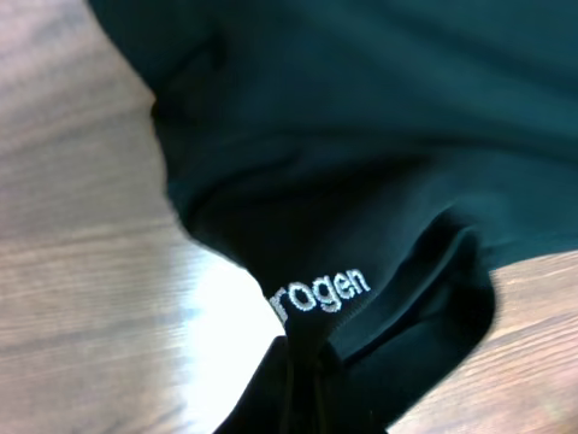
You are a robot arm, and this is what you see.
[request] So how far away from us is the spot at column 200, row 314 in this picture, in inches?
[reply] ~11.2 in.
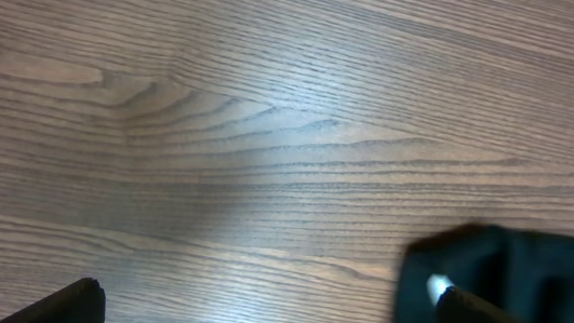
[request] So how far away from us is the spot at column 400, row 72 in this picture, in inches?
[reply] ~11.9 in.
